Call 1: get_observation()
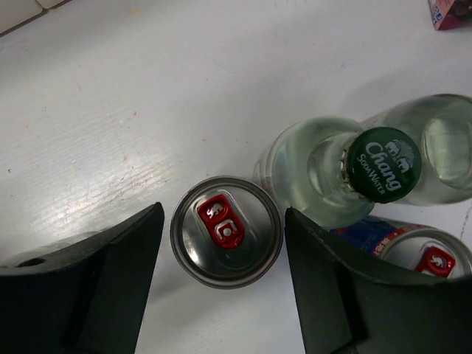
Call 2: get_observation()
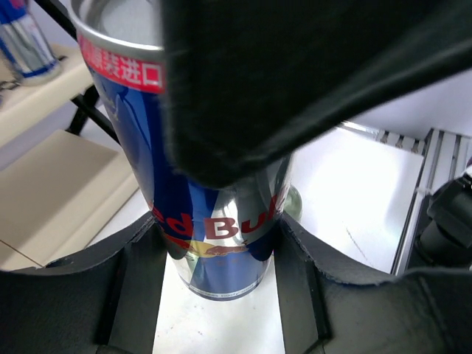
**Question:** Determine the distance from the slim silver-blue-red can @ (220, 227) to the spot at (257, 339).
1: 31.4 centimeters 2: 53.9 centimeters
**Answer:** 1

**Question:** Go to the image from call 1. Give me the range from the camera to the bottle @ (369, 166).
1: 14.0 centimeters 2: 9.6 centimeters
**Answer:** 2

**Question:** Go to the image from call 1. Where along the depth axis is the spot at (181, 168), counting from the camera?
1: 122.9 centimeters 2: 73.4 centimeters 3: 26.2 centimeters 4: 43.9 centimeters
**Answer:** 3

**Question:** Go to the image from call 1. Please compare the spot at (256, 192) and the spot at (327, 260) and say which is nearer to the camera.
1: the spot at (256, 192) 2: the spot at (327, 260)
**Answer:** 2

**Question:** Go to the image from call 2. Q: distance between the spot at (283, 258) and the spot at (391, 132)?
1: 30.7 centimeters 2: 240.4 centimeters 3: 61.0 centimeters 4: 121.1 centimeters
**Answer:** 3

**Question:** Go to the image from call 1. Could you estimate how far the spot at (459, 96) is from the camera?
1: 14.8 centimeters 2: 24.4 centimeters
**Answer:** 1

